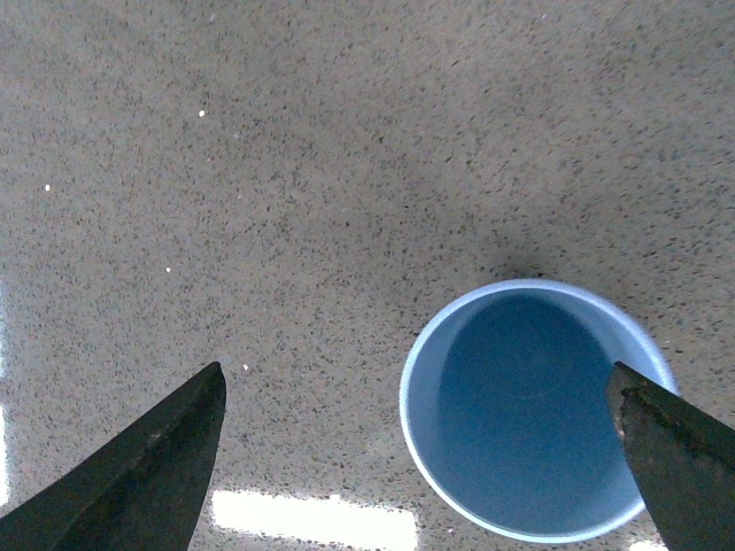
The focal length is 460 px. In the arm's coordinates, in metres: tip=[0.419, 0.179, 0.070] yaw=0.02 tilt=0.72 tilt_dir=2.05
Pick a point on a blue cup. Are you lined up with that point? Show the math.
Blue cup: at (513, 372)
Where the gripper would land if it went straight down: (480, 354)
Offset right in the image ≈ 0.016 m
Offset up in the image ≈ -0.008 m
Image right, in the arm's axes = (cos(yaw), sin(yaw)) = (cos(0.02), sin(0.02)) = (1.000, 0.020)
Image up, in the arm's axes = (-sin(yaw), cos(yaw)) = (-0.020, 1.000)
Move = offset right × image right + offset up × image up = 0.016 × (1.000, 0.020) + (-0.008) × (-0.020, 1.000) = (0.016, -0.008) m
New position = tip + move = (0.419, 0.179) + (0.016, -0.008) = (0.435, 0.171) m
Distance to move = √(0.016² + (-0.008)²) = 0.018 m
Lined up (within 0.02 m)? 0.018 < 0.02, so yes
